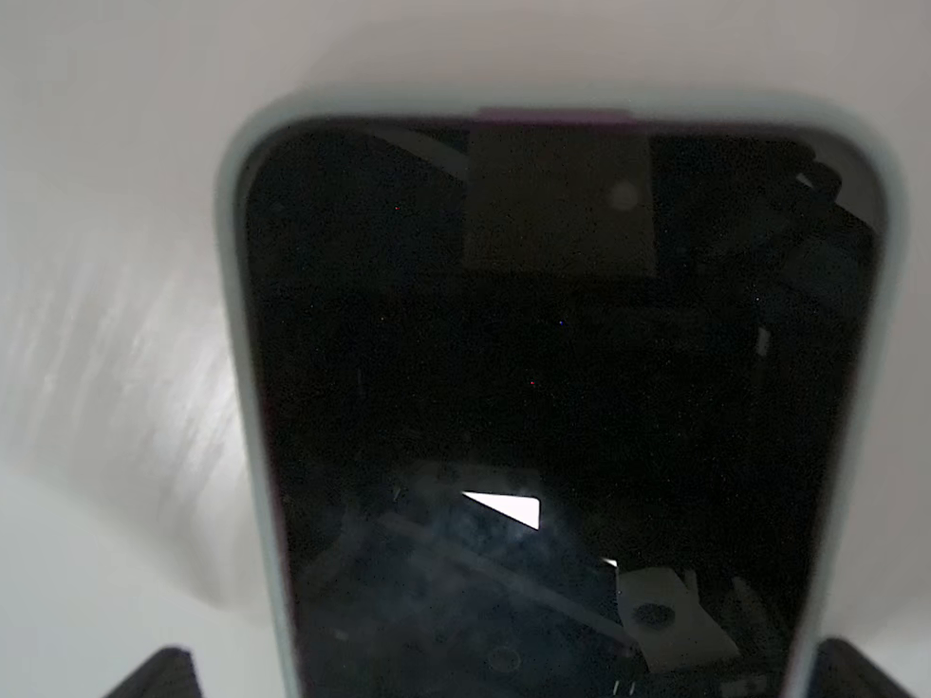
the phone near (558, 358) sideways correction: Right 6 millimetres
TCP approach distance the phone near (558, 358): 10 millimetres
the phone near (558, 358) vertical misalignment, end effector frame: Up 44 millimetres
